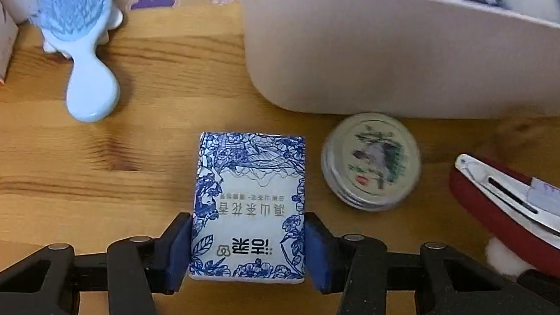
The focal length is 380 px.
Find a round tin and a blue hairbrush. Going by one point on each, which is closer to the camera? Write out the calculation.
Round tin: at (372, 160), depth ≈ 19.1 cm
Blue hairbrush: at (79, 25), depth ≈ 22.9 cm
Comparison: 19.1 < 22.9
Closer to the camera: round tin
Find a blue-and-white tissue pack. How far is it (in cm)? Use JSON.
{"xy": [249, 185], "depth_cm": 13.2}
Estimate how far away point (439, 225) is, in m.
0.190
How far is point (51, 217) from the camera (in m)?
0.188
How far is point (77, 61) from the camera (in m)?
0.217
